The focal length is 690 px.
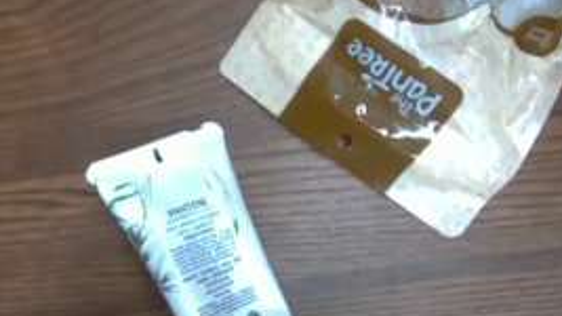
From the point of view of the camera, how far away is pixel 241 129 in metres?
0.375

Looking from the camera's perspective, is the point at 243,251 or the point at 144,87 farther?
the point at 144,87

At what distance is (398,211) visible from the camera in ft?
1.222

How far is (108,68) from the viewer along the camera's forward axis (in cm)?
37.7

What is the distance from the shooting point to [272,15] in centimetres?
38.1

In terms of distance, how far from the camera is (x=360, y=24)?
1.217 ft

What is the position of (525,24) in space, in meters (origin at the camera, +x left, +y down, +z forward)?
(-0.121, -0.067, 0.361)

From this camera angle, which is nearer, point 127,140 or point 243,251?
point 243,251

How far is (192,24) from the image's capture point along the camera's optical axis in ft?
1.251

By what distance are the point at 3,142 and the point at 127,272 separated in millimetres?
102

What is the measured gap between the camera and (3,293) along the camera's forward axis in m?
0.362

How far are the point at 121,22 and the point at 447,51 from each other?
177 mm

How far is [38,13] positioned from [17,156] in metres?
0.083

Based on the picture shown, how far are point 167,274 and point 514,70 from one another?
0.668 feet

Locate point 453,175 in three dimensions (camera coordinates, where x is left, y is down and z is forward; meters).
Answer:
(-0.089, 0.010, 0.369)

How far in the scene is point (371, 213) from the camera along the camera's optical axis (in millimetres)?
372

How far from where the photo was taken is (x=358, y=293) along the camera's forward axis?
1.203 feet

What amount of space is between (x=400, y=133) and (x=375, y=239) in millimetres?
57

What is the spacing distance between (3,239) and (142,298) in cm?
8.5

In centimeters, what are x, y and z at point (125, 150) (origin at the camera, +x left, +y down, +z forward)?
(8.7, -0.4, 37.2)

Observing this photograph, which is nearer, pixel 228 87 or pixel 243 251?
pixel 243 251
